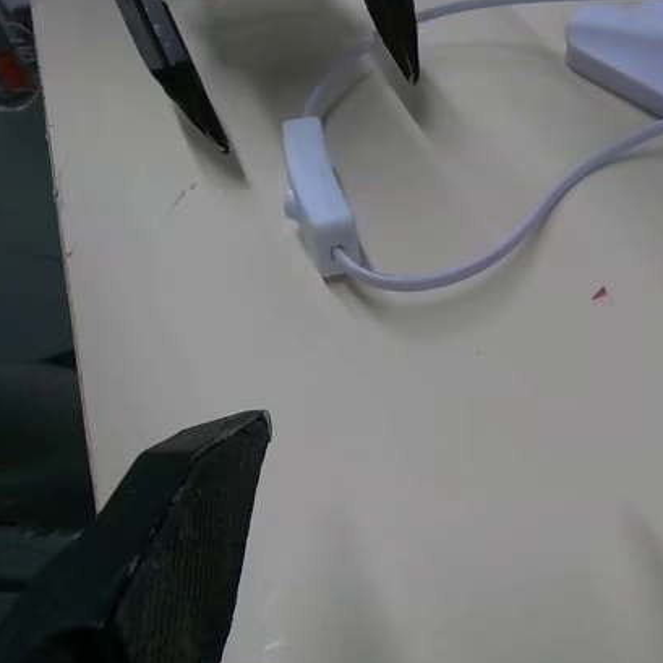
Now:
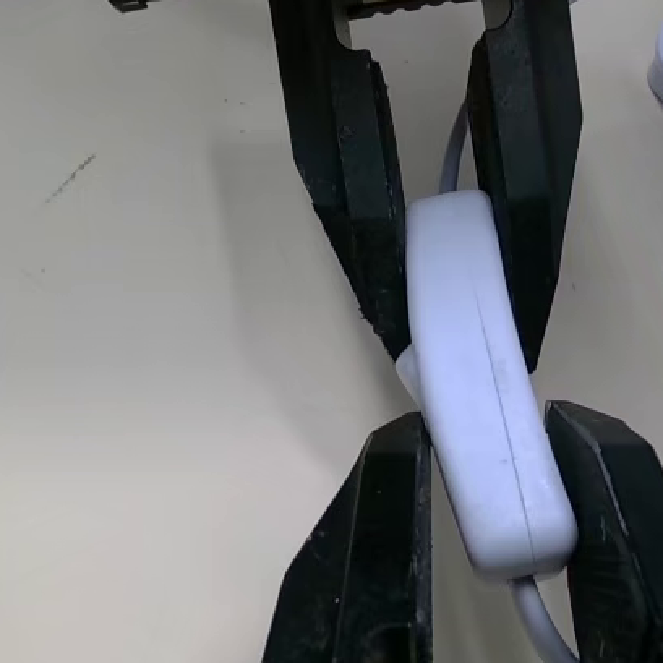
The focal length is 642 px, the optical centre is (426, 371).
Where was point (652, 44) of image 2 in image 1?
[564, 38]
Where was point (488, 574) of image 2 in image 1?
moved
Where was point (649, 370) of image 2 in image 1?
[610, 235]
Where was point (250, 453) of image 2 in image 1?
[349, 331]
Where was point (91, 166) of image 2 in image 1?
[193, 184]
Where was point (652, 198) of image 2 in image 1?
[587, 133]
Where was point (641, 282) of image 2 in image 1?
[591, 185]
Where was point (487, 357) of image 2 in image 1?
moved
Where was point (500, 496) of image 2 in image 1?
moved
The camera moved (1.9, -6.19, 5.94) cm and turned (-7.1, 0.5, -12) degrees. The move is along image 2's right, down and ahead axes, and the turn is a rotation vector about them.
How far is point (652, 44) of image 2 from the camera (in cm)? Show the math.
Same point in image 1: (564, 38)
Lens distortion: small
Without the rotation = (564, 38) rotated by (7.1, -0.5, 12) degrees = (648, -30)
Disparity in y = -30 - 44 = -74 px
Pixels from centre = -30 - 371 = -401 px
Depth = (focal length * move down - pixels from centre * move ahead) / disparity = (642 * (-6.19) - (-401) * 5.94) / (-74) = (-3973.98 - (-2381.94)) / (-74) = -1592.04 / (-74) = 21.5 cm
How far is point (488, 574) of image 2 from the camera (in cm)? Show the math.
Same point in image 1: it moved, so can't triangulate
Depth by eye: about 8.0 cm
